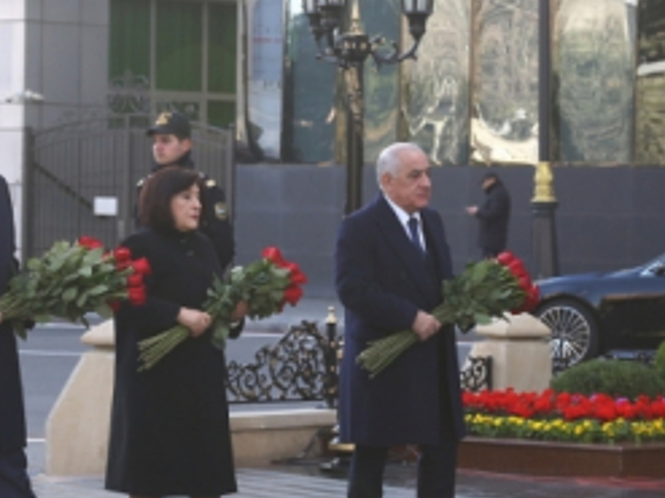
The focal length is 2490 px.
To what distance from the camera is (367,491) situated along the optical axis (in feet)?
32.7

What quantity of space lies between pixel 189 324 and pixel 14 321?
79cm

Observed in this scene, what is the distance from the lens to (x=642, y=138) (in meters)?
34.4

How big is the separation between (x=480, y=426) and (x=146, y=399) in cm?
480

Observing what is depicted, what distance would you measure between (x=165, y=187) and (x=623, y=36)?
25.6 m

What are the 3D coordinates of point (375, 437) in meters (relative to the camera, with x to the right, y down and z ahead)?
(0.17, 0.75, 9.95)

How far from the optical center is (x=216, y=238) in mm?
11829

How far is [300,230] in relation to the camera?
3751 cm

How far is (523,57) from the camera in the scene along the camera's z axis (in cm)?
3511

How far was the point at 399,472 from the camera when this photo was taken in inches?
529

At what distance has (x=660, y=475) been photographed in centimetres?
1373

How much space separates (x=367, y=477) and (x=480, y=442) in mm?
3858

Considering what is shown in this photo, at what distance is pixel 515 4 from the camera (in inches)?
1386

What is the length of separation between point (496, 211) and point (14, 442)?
2352 cm

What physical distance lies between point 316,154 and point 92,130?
19.3ft

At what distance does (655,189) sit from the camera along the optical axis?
34243 mm

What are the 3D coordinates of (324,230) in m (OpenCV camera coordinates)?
(-0.12, -0.28, 37.27)

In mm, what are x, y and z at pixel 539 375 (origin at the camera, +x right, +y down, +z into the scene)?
(1259, 769, 15168)
